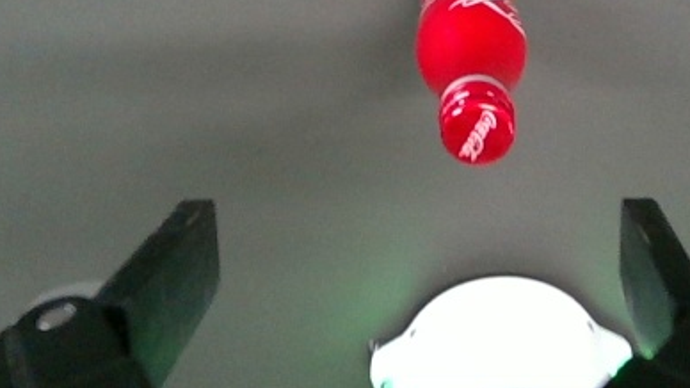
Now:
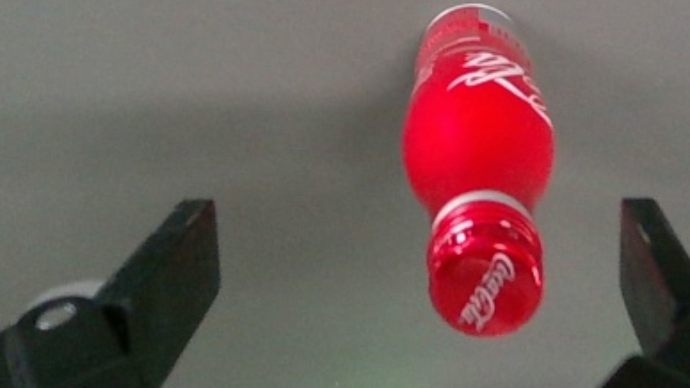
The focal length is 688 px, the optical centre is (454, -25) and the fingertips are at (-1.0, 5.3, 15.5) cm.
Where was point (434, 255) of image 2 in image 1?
[444, 114]
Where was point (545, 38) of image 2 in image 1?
out of view
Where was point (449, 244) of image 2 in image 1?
[453, 106]
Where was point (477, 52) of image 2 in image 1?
out of view
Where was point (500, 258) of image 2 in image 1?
[487, 114]
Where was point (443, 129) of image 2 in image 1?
[446, 36]
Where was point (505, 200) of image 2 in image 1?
[490, 80]
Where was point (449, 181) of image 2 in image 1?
[451, 70]
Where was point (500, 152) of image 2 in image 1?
[487, 50]
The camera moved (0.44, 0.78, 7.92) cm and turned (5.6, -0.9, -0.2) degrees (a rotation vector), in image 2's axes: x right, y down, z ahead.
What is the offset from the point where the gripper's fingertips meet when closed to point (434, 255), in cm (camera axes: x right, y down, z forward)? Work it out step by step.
In image 1: (444, 114)
Lens distortion: small
With the camera's turn undone = (444, 114) rotated by (-5.6, 0.9, 0.2) degrees = (454, 186)
Shift in y = 186 - 255 = -69 px
Pixels from centre = 186 - (-25) = 211 px
Depth = (focal length * move down - pixels from centre * move ahead) / shift = (688 * 0.78 - 211 * 7.92) / (-69) = (536.64 - 1671.12) / (-69) = -1134.48 / (-69) = 16.4 cm
Right of the camera = (x - centre x) * depth / focal length = (434 - 454) * 16.4 / 688 = -0.5 cm
Down from the camera = (y - centre y) * depth / focal length = (255 - (-25)) * 16.4 / 688 = 6.7 cm
From the fingertips = (right, down, depth) - fingertips = (-0.5, 6.7, 16.4) - (-1.0, 5.3, 15.5) = (0.5, 1.4, 0.9) cm
Would closing now pinch that exact spot? maybe
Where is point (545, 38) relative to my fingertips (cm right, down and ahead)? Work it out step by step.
In image 1: out of view, so can't triangulate
Depth by eye ≈ 33.4 cm
Right of the camera = (x - centre x) * depth / focal length = (545 - 454) * 33.4 / 688 = 4.4 cm
Down from the camera = (y - centre y) * depth / focal length = (38 - (-25)) * 33.4 / 688 = 3.1 cm
From the fingertips = (right, down, depth) - fingertips = (4.4, 3.1, 33.4) - (-1.0, 5.3, 15.5) = (5.4, -2.2, 17.9) cm
Would closing now pinch that exact spot? no
